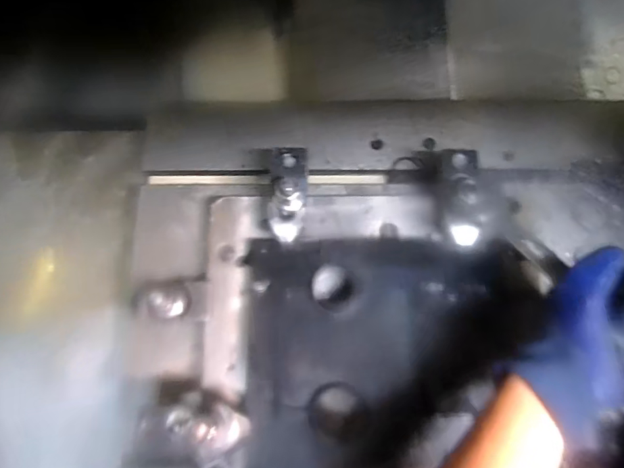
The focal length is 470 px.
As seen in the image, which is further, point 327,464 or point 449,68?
point 449,68

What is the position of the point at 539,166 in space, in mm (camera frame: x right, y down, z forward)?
(264, -78, 545)

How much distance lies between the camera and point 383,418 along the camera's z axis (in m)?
0.43

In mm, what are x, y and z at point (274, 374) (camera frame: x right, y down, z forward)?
(-36, 132, 437)

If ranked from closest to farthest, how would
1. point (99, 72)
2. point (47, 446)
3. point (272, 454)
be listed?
point (272, 454) → point (47, 446) → point (99, 72)

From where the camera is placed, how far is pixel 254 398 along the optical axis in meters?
0.43

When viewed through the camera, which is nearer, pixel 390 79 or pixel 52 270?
pixel 52 270

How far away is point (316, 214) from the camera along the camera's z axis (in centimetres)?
49.4

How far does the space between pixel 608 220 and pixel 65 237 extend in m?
0.62

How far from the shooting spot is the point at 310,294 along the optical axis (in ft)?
1.48

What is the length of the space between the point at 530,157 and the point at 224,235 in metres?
0.36

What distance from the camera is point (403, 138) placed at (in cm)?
55.6

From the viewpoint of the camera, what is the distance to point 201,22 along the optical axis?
50.61 inches

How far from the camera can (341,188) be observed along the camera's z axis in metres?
0.54

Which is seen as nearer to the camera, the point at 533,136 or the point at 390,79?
the point at 533,136

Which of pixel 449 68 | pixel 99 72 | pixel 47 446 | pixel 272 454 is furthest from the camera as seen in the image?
pixel 99 72

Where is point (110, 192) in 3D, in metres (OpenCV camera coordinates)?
(-0.253, -0.052, 0.585)

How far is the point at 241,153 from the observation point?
0.56m

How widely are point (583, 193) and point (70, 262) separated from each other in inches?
23.60

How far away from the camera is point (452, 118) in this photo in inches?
21.92

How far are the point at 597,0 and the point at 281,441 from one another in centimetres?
129.3

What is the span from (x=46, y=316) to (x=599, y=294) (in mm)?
564

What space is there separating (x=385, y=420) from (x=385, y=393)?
0.02 m
